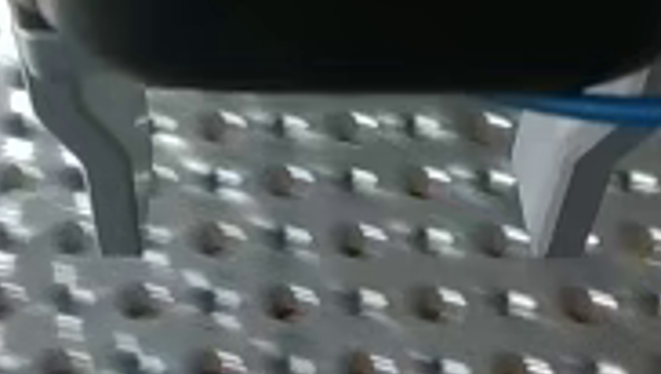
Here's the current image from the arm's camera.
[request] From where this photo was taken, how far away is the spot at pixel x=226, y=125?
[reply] 23.9 cm
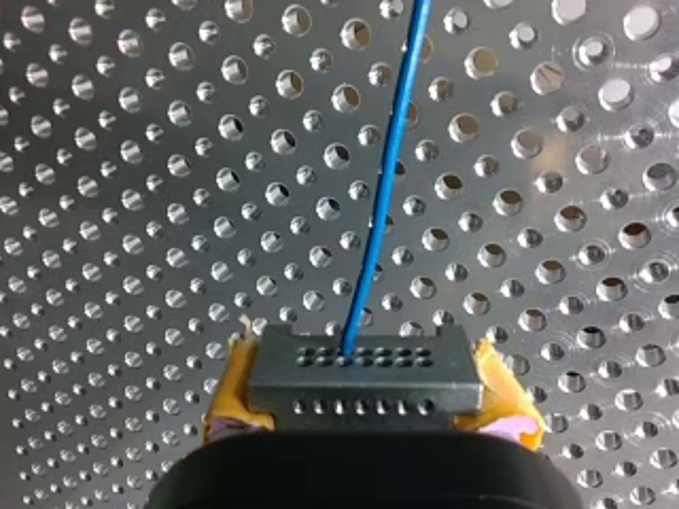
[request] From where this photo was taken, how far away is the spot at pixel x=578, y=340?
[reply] 22.3 cm
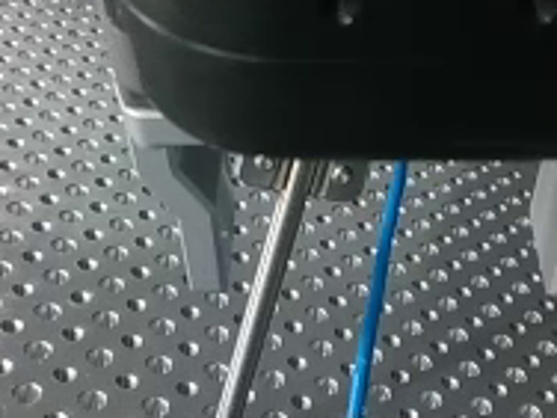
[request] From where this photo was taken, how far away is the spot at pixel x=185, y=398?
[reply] 30.0 cm
